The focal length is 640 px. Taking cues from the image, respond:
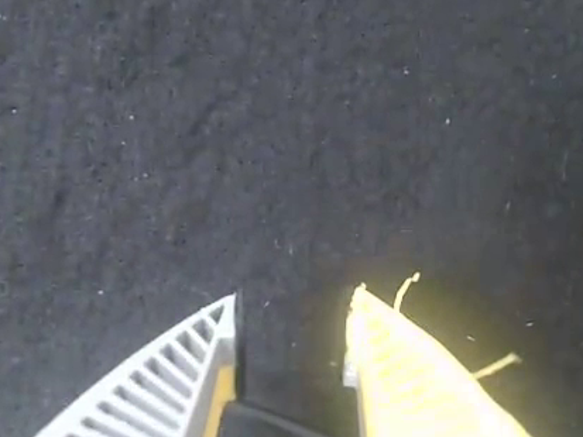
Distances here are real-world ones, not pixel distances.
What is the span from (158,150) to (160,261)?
0.101 feet

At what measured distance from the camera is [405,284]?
16.3cm

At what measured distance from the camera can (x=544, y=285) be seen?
0.162m

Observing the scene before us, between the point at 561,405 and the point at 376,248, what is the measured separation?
0.191 ft

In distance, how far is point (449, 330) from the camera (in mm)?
159

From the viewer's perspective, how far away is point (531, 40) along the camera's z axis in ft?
0.600

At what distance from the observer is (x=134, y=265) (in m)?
0.165

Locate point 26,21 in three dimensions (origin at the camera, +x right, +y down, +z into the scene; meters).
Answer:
(-0.076, -0.056, 0.187)

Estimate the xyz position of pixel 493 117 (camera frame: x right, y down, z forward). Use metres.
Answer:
(0.055, -0.028, 0.176)

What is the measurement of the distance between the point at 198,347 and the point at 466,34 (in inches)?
4.82

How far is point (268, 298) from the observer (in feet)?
0.532

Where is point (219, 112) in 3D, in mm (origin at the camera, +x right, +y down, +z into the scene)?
(-20, -29, 177)

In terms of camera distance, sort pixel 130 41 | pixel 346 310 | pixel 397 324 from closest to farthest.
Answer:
pixel 397 324 < pixel 346 310 < pixel 130 41

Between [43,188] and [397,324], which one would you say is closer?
[397,324]

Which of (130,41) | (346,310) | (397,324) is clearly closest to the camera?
(397,324)

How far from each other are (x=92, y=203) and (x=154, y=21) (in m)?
0.056

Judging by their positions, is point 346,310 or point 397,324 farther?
point 346,310

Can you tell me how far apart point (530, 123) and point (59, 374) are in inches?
5.45

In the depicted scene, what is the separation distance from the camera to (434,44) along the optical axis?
0.183 meters

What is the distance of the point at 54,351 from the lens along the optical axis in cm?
15.9

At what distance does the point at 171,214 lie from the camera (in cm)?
16.9

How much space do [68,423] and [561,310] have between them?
12.1 cm

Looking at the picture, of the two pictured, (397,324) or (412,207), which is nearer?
(397,324)
